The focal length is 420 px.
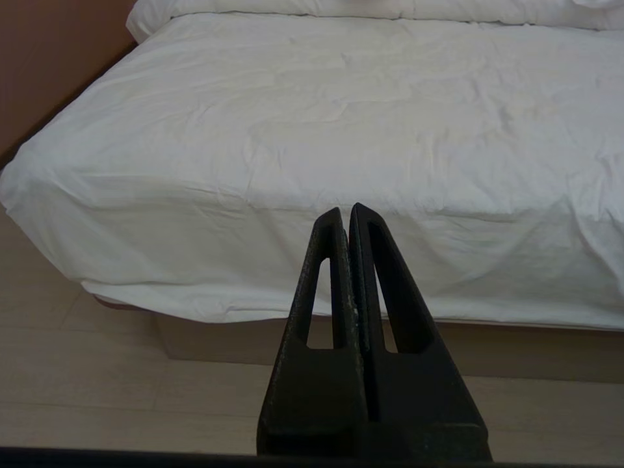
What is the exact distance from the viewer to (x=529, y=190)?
25.48 inches

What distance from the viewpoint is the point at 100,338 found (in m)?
1.06

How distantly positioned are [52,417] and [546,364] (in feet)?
3.71

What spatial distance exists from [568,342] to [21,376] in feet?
4.12

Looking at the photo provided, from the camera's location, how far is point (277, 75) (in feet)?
3.02

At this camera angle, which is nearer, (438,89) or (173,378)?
(438,89)

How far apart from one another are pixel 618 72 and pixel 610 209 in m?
0.63

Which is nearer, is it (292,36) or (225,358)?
(225,358)

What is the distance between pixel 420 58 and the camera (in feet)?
3.47

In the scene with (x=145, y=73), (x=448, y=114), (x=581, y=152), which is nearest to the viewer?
(x=581, y=152)

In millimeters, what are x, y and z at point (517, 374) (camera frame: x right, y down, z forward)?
(491, 338, 1020)

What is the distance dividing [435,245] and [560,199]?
0.642 ft

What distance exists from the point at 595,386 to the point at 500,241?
64.3 centimetres

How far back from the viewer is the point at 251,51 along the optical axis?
3.370 feet

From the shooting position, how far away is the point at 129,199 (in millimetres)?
662

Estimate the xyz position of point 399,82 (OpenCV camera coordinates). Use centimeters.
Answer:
(18.6, -32.7, 92.7)

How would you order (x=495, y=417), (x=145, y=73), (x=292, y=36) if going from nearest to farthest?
(x=145, y=73), (x=495, y=417), (x=292, y=36)

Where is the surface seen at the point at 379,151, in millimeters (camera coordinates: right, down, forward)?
(107, -132, 694)

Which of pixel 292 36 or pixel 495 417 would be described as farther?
pixel 292 36

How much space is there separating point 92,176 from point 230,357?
547 mm

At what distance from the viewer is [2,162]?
5.343ft

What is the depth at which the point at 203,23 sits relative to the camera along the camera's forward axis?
46.25 inches

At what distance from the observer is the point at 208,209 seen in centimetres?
66.1
